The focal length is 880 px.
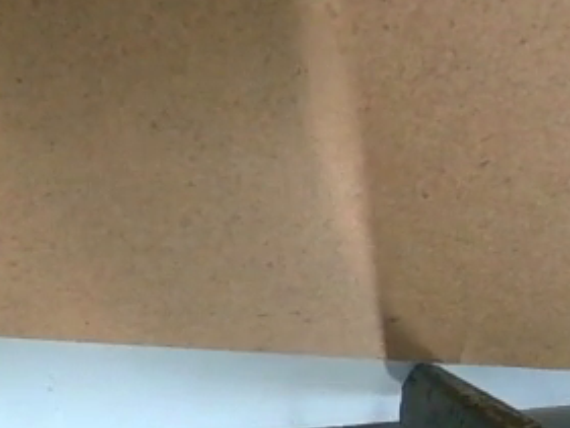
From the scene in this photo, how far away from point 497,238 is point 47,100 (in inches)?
2.44

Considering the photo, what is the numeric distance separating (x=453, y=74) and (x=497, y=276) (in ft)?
0.128

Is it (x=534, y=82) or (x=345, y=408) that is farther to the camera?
(x=345, y=408)

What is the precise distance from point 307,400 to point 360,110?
0.072 metres

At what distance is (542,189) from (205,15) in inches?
1.96

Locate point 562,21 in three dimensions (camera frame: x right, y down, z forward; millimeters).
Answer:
(28, -19, 95)

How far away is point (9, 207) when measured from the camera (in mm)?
106

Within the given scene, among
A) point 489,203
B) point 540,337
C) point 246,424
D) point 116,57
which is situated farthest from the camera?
point 246,424

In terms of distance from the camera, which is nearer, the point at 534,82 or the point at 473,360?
the point at 534,82

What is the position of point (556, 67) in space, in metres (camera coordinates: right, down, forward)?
(0.028, -0.015, 0.100)

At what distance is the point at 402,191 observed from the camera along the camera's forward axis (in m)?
0.112

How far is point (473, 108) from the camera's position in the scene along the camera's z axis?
103 mm

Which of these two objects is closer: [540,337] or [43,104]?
[43,104]

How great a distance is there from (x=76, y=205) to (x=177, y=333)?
0.033 metres

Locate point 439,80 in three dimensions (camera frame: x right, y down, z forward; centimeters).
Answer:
(1.6, -1.4, 9.9)

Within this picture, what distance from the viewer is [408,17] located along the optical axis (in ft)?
0.304

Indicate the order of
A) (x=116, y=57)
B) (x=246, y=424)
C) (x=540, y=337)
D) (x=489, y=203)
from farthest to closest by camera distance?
(x=246, y=424) → (x=540, y=337) → (x=489, y=203) → (x=116, y=57)

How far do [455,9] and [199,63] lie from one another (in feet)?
0.086

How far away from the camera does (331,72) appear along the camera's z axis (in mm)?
97

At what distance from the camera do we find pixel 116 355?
5.50 inches

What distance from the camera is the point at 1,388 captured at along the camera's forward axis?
0.145 metres

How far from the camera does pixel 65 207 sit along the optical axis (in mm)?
107

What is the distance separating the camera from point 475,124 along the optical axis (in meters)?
0.105
